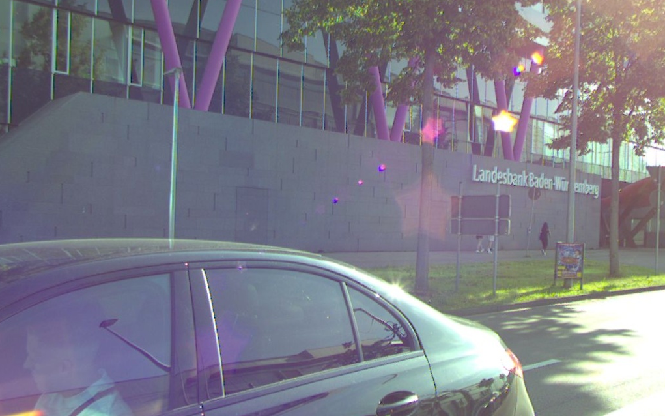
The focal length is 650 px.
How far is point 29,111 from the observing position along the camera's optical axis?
20503 mm

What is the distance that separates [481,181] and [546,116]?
32.6 ft

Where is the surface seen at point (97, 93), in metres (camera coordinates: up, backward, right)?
(3.44, -19.83, -7.37)

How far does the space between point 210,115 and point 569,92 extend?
39.0ft

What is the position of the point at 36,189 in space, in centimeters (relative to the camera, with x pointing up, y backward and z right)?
(54, -1845, -875)

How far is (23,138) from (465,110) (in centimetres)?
2448

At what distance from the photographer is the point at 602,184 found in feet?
147

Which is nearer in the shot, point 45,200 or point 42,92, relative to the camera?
point 45,200

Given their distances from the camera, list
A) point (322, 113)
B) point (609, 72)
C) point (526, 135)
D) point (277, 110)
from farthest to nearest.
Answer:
point (526, 135) > point (322, 113) > point (277, 110) > point (609, 72)

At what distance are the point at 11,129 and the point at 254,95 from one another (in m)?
9.83

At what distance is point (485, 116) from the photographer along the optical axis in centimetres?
3772

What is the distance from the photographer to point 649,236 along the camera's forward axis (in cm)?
5563

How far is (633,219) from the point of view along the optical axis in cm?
5562

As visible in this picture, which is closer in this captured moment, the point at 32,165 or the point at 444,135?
the point at 32,165

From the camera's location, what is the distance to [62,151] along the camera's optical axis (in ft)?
62.4

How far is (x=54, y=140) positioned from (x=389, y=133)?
50.9ft

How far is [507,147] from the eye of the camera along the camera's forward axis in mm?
37368

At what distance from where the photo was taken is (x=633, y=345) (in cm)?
885

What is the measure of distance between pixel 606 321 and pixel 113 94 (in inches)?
613

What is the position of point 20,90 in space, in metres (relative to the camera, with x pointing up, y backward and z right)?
(3.66, -20.31, -10.11)

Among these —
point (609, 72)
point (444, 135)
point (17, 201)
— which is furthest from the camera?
point (444, 135)

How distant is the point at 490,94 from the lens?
37447 mm

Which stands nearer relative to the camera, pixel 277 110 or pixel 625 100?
pixel 625 100
